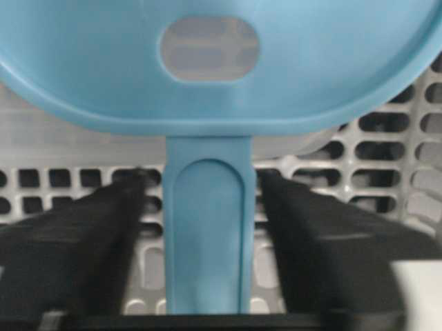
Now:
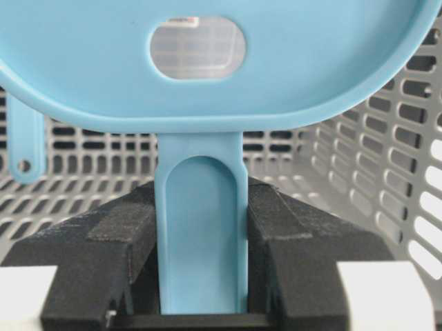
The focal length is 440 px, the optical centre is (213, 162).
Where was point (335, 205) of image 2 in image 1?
out of view
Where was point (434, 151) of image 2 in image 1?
out of view
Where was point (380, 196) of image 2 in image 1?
out of view
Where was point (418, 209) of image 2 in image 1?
out of view
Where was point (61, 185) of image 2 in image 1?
out of view
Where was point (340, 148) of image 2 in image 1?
out of view
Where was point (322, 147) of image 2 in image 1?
out of view
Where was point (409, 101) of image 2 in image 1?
out of view
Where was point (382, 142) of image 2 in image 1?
out of view
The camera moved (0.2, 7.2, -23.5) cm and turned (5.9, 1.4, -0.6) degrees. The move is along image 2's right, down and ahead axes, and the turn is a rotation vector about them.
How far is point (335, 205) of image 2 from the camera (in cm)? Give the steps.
In image 1: out of view, so can't triangulate
Estimated depth ≈ 38.3 cm
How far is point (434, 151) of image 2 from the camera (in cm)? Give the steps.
In image 1: out of view, so can't triangulate
Estimated depth ≈ 27.0 cm
